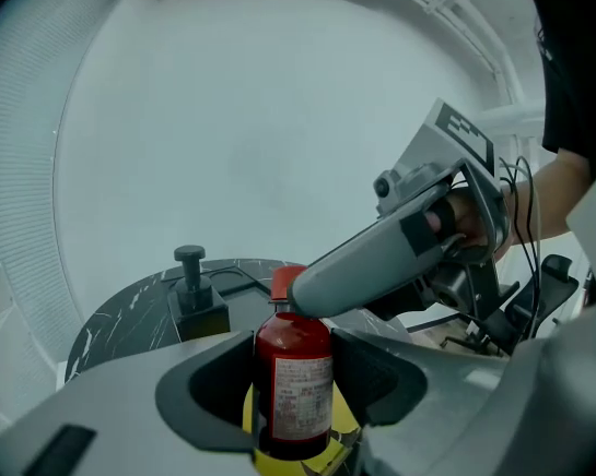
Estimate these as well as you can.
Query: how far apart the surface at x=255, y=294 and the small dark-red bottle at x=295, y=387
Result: 28.9 centimetres
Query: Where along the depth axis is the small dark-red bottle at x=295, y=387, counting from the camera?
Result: 6.7 centimetres
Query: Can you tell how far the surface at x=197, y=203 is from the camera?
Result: 67.7 centimetres
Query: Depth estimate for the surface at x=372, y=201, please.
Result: 84.2 centimetres
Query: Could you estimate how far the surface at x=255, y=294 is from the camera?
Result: 33.8 centimetres
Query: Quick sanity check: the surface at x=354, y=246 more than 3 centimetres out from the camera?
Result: yes
